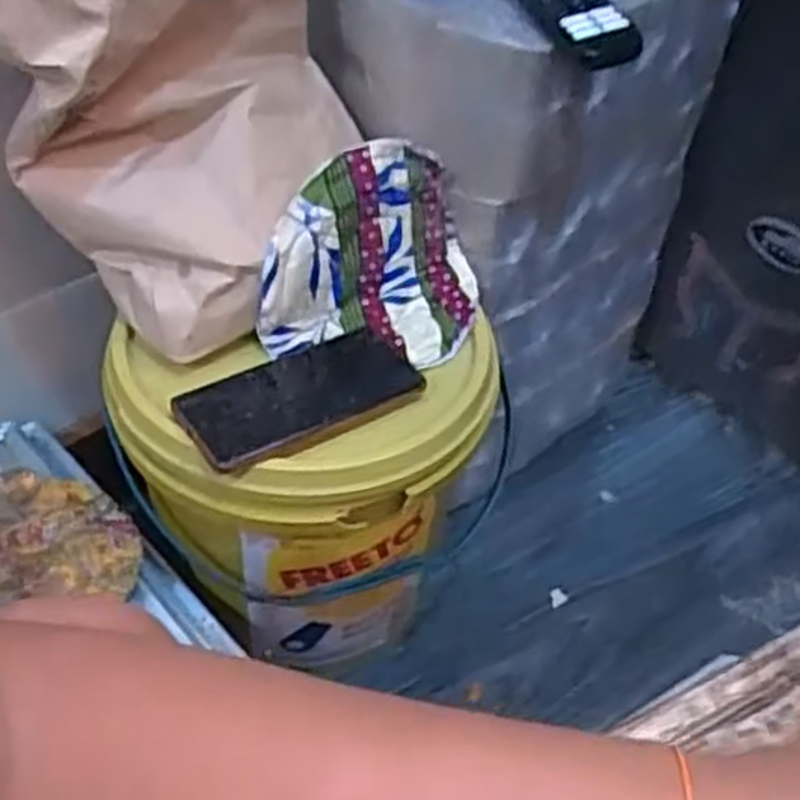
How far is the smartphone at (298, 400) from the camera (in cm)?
66.0
